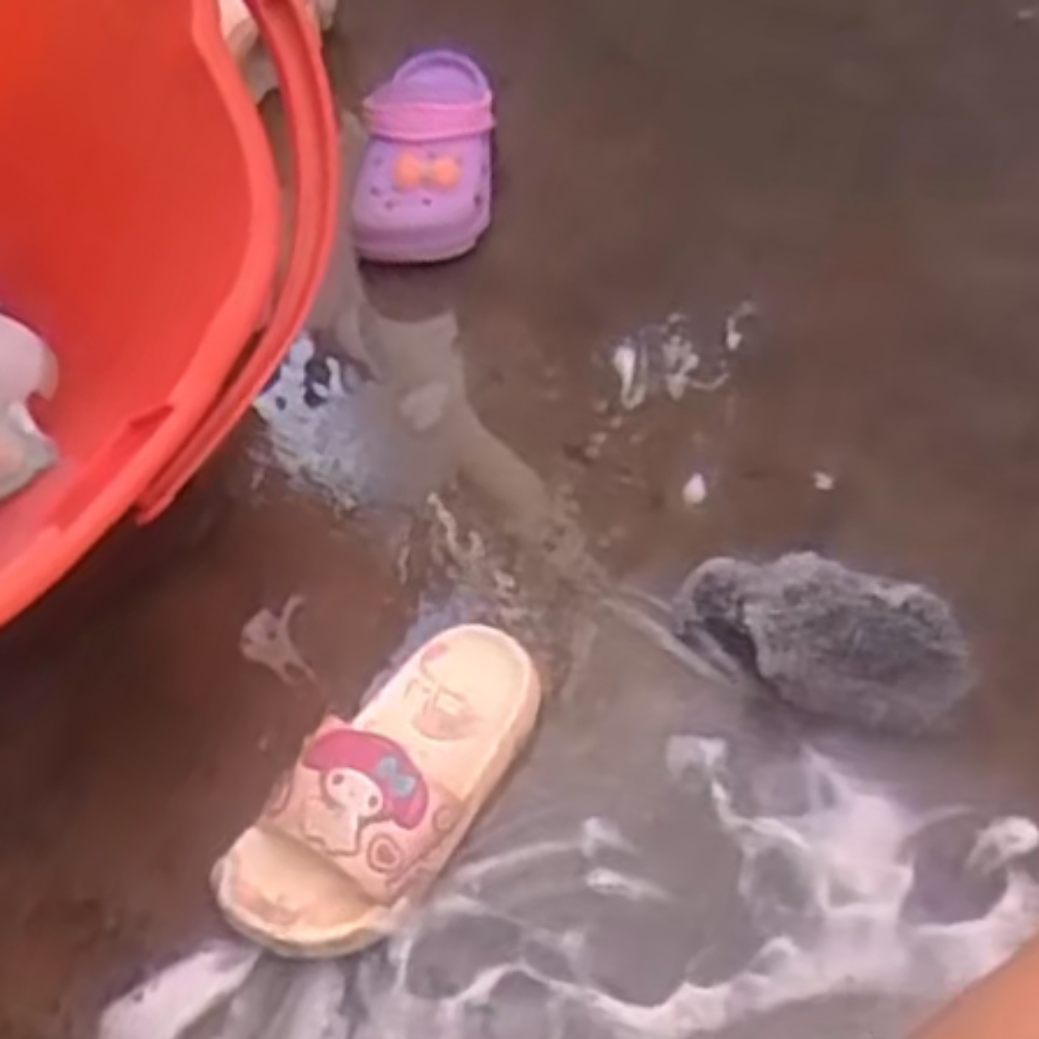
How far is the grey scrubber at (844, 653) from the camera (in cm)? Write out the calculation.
Edges: (678, 591), (974, 683)
True size parallel to the image plane ≈ 14.5 cm
Size in the image = √((974 - 678)² + (683 - 591)²) = 310 px
Focal length ≈ 1460 px
Distance from the camera = focal length · true size / size in the image = 1460 · 14.5 / 310 = 68.3 cm
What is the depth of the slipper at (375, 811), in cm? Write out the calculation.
Edges: (502, 631), (269, 948)
True size parallel to the image plane ≈ 17.9 cm
Size in the image = √((502 - 269)² + (948 - 631)²) = 393 px
Distance from the camera = focal length · true size / size in the image = 1460 · 17.9 / 393 = 66.5 cm
